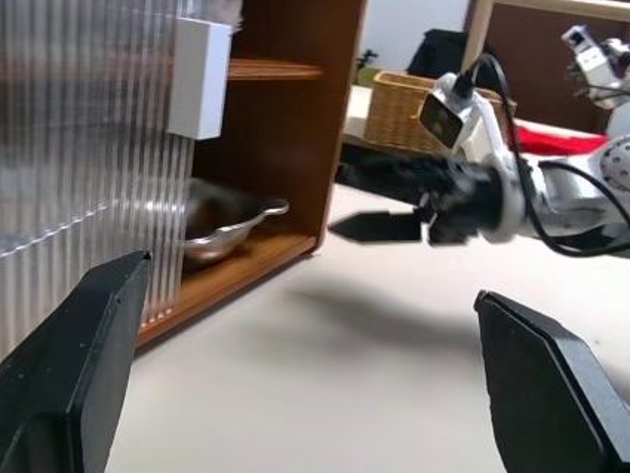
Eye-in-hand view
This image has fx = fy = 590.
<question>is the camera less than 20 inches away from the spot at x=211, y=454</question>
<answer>yes</answer>
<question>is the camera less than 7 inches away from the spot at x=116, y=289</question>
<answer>yes</answer>
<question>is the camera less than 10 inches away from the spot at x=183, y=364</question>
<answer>no</answer>
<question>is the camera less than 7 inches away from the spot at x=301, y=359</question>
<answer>no</answer>
